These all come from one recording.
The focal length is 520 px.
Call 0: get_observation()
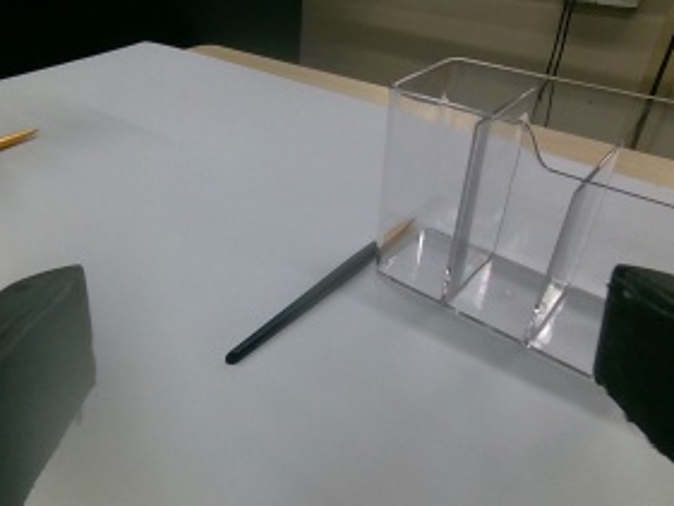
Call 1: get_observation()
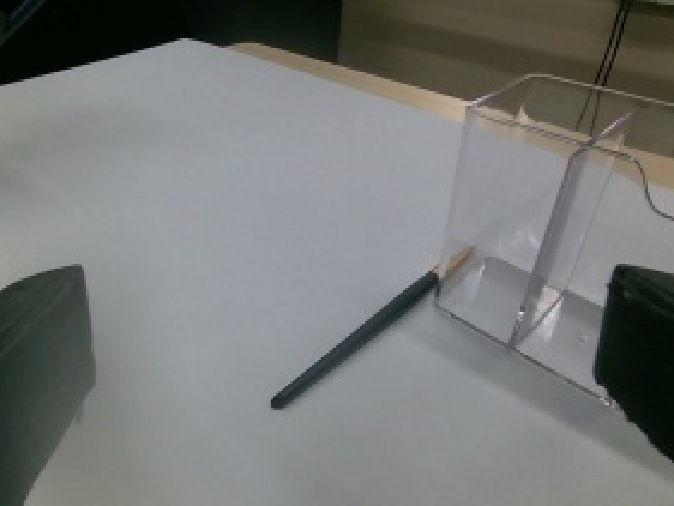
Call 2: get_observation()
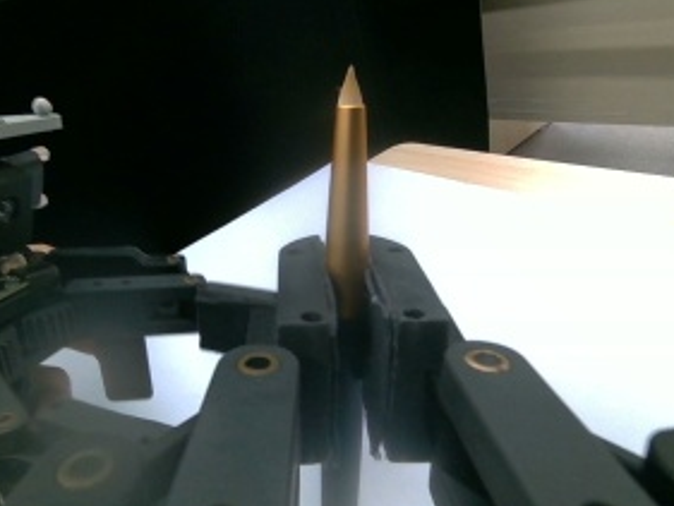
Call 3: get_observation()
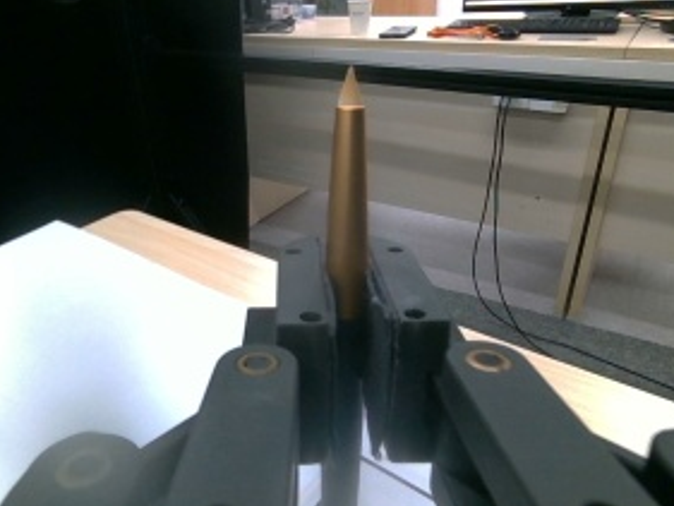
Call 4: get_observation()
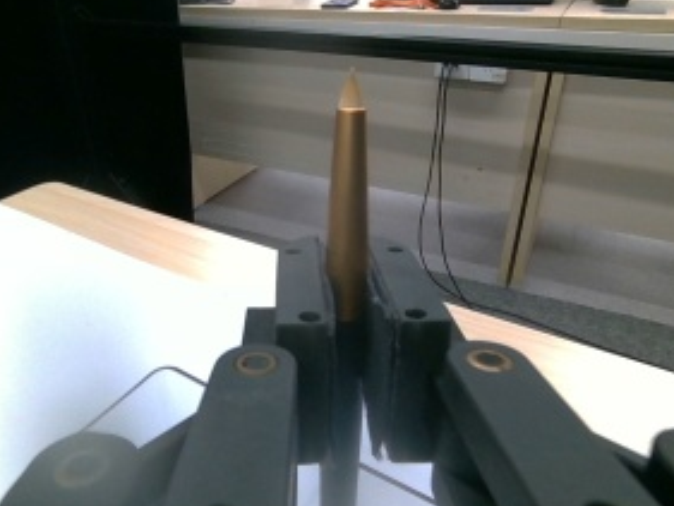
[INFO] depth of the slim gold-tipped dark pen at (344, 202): 0.092 metres
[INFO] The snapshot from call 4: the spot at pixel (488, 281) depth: 1.609 metres
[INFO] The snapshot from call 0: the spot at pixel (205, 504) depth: 0.175 metres
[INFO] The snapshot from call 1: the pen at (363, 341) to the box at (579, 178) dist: 0.110 metres
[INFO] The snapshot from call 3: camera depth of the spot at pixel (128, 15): 1.440 metres
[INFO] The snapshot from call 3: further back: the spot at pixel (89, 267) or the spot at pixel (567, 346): the spot at pixel (567, 346)
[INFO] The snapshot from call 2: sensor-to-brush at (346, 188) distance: 0.092 metres
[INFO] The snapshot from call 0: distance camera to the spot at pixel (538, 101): 0.244 metres
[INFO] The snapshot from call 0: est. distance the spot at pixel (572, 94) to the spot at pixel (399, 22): 1.515 metres
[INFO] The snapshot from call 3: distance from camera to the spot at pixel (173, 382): 0.385 metres
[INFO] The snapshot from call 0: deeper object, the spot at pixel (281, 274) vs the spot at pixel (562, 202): the spot at pixel (281, 274)
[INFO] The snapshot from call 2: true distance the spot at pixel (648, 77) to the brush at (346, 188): 1.578 metres
